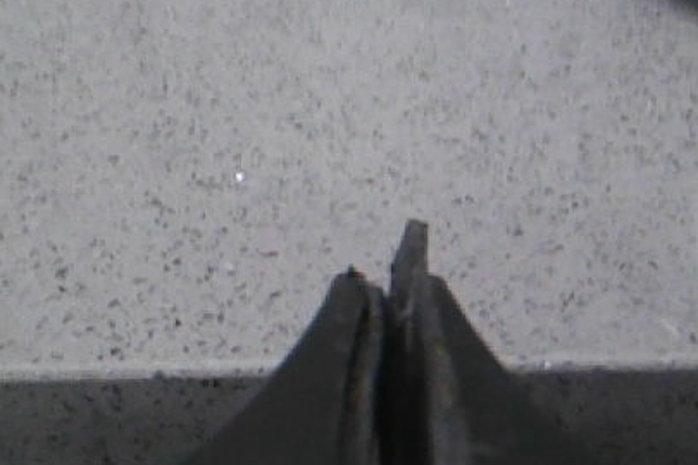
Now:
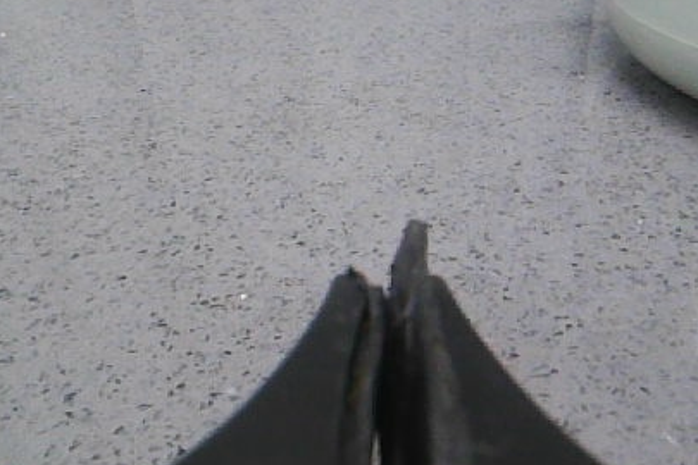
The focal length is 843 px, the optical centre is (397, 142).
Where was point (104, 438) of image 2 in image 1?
[98, 310]
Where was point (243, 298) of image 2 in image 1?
[240, 178]
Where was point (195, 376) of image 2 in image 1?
[191, 252]
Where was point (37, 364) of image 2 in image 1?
[27, 240]
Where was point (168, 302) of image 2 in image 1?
[161, 181]
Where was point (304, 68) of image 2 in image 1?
out of view
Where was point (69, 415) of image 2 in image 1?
[62, 290]
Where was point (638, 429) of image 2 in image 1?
[646, 302]
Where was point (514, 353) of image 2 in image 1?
[519, 231]
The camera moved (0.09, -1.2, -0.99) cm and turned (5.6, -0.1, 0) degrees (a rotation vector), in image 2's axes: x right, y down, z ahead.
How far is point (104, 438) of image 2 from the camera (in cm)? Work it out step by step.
Same point in image 1: (98, 310)
Lens distortion: small
With the camera's turn undone = (98, 310) rotated by (-5.6, 0.1, 0) degrees = (92, 398)
Disparity in y = 398 - 438 = -40 px
Pixels from centre = 398 - 142 = 256 px
Depth = (focal length * move down - pixels from centre * move ahead) / disparity = (843 * (-1.2) - 256 * (-0.99)) / (-40) = (-1011.6 - (-253.44)) / (-40) = -758.16 / (-40) = 19.0 cm
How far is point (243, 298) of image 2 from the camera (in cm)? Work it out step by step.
Same point in image 1: (240, 178)
Lens distortion: small
With the camera's turn undone = (240, 178) rotated by (-5.6, 0.1, 0) degrees = (240, 261)
Disparity in y = 261 - 298 = -37 px
Pixels from centre = 261 - 142 = 119 px
Depth = (focal length * move down - pixels from centre * move ahead) / disparity = (843 * (-1.2) - 119 * (-0.99)) / (-37) = (-1011.6 - (-117.81)) / (-37) = -893.79 / (-37) = 24.2 cm
